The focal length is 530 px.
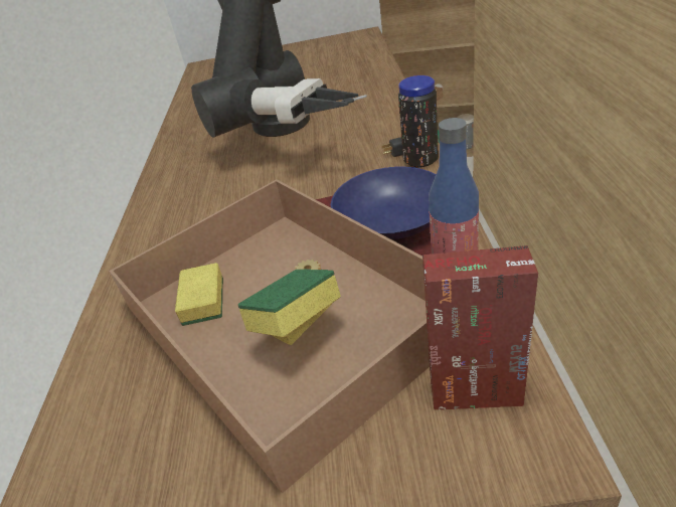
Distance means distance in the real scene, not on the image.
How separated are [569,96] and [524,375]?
0.831 metres

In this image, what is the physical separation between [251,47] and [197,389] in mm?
671

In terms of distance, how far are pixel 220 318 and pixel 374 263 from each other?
0.231 m

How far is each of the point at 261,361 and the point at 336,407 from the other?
16.6cm

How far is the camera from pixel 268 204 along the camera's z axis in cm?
88.6

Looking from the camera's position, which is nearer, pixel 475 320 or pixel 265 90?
pixel 475 320

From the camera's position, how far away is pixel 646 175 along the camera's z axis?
930mm

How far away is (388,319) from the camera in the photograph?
27.43 inches

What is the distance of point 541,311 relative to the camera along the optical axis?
1.574 metres

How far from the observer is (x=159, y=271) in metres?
0.799

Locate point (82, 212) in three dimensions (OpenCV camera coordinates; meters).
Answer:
(-1.238, -0.198, 2.542)

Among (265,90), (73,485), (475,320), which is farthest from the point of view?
(265,90)

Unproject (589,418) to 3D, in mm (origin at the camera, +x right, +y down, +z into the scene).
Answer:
(620, 408, 1342)

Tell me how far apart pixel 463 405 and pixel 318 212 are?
1.210 feet

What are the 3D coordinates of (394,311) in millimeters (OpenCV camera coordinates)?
(74, 76, 707)

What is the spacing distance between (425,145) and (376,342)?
0.430 metres

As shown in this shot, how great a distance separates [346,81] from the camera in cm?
137.6

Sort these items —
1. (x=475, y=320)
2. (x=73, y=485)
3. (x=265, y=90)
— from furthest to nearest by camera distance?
(x=265, y=90) → (x=73, y=485) → (x=475, y=320)

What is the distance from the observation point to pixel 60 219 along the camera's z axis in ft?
8.271

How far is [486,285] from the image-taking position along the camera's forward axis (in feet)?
1.540

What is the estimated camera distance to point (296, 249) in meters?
0.843

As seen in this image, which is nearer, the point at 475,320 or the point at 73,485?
the point at 475,320
